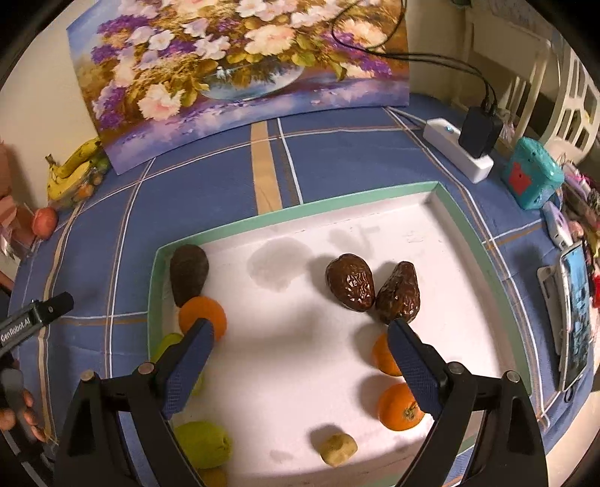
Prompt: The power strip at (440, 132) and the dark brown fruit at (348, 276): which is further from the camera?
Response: the power strip

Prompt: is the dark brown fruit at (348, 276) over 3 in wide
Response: nope

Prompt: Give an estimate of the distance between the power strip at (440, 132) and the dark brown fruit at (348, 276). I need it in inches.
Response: around 10.7 in

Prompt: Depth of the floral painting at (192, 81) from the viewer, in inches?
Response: around 10.1 in

